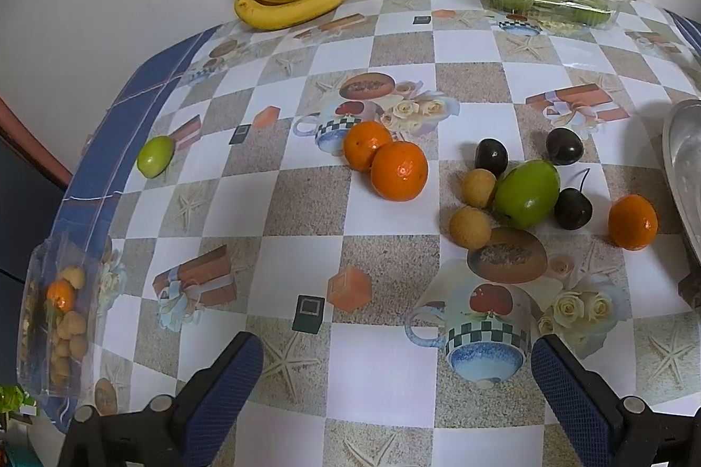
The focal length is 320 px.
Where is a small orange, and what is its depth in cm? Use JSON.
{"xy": [366, 136], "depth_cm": 22.1}
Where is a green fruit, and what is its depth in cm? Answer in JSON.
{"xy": [527, 193], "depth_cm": 18.4}
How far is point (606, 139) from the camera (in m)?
0.23
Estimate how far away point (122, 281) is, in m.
0.25
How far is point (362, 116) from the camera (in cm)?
26.8
